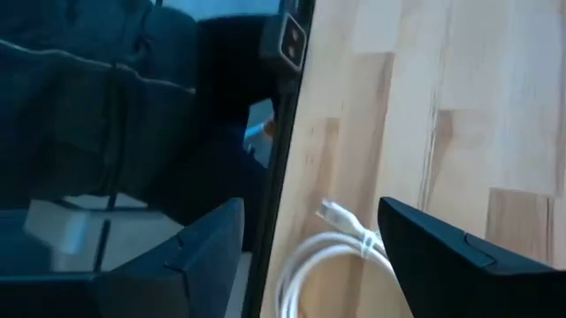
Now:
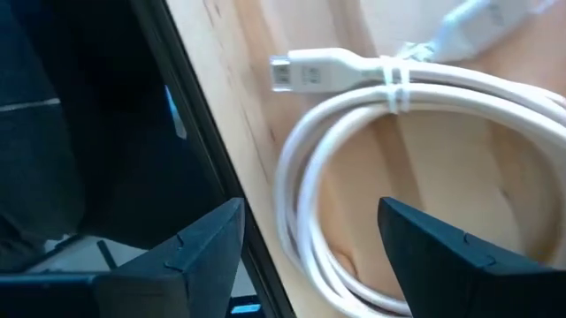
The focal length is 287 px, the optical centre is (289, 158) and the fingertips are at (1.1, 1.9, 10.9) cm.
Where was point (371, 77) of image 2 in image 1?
[358, 235]
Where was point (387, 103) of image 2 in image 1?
[360, 251]
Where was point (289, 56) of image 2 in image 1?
[331, 204]
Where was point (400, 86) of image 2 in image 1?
[368, 247]
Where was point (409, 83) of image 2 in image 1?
[372, 248]
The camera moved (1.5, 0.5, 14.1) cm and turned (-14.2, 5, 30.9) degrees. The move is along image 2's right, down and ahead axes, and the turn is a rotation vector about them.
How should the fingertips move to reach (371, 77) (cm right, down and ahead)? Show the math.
In image 1: (358, 235)
Lens distortion: small
Without the rotation = (358, 235) rotated by (14.2, -5, -30.9) degrees = (342, 127)
Shift in y = 127 − 77 = 50 px
Pixels from centre = 127 − 158 = -31 px
Depth = (focal length × move down − pixels from centre × move ahead) ÷ shift = (287 × 0.5 − (-31) × 14.1) ÷ 50 = (143.5 − (-437.1)) ÷ 50 = 580.6 ÷ 50 = 11.6 cm
Right of the camera = (x − centre x) × depth ÷ focal length = (371 − 289) × 11.6 ÷ 287 = 3.3 cm
Down from the camera = (y − centre y) × depth ÷ focal length = (77 − 158) × 11.6 ÷ 287 = -3.3 cm
Offset = (right, down, depth) − fingertips = (3.3, -3.3, 11.6) − (1.1, 1.9, 10.9) = (2.2, -5.2, 0.7) cm
Would closing now pinch that exact spot? no
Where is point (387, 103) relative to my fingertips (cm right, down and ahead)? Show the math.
In image 1: (360, 251)
Lens distortion: small
Without the rotation = (360, 251) rotated by (14.2, -5, -30.9) degrees = (350, 139)
Shift in x = 350 − 387 = -37 px
Pixels from centre = 350 − 289 = 61 px
Depth = (focal length × move right − pixels from centre × move ahead) ÷ shift = (287 × 1.5 − 61 × 14.1) ÷ (-37) = (430.5 − 860.1) ÷ (-37) = -429.6 ÷ (-37) = 11.6 cm
Right of the camera = (x − centre x) × depth ÷ focal length = (387 − 289) × 11.6 ÷ 287 = 4.0 cm
Down from the camera = (y − centre y) × depth ÷ focal length = (103 − 158) × 11.6 ÷ 287 = -2.2 cm
Offset = (right, down, depth) − fingertips = (4.0, -2.2, 11.6) − (1.1, 1.9, 10.9) = (2.9, -4.1, 0.7) cm
Would closing now pinch that exact spot? no
